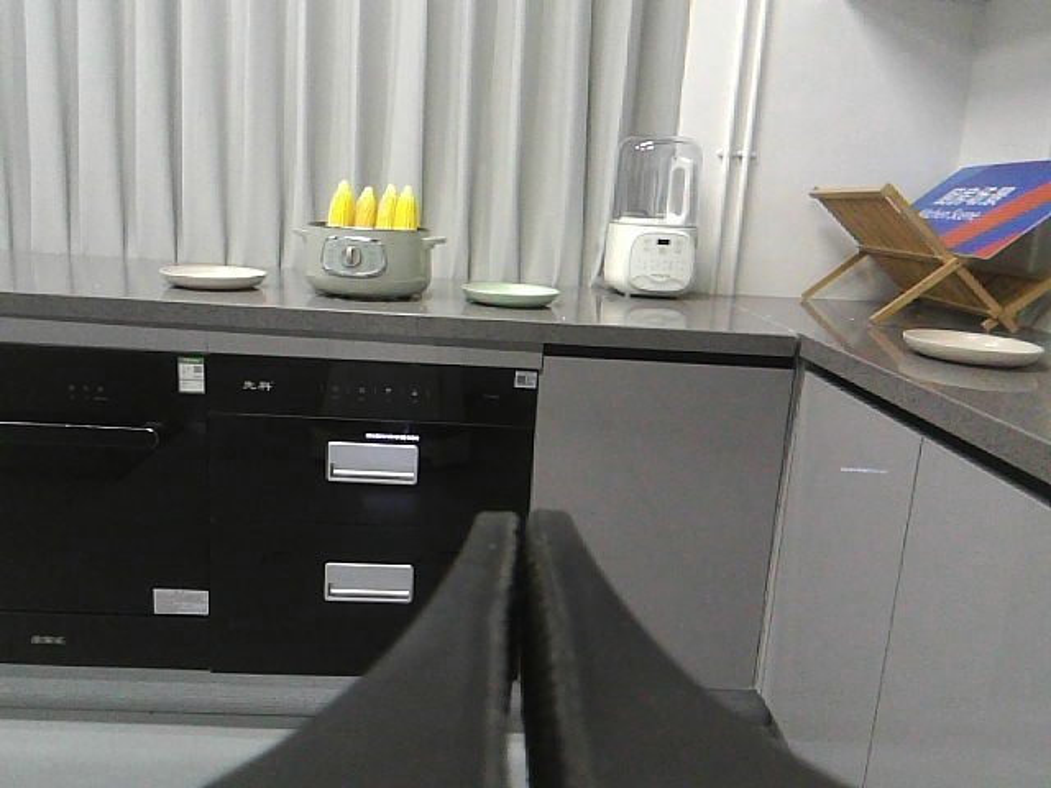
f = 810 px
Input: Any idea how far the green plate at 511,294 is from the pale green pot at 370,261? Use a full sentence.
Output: A straight line from the green plate at 511,294 to the pale green pot at 370,261 would be 0.27 m long.
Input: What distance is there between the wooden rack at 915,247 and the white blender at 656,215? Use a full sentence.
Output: The distance from the wooden rack at 915,247 to the white blender at 656,215 is 0.56 m.
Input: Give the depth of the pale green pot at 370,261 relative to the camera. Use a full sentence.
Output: The distance from the camera to the pale green pot at 370,261 comes out to 1.51 m.
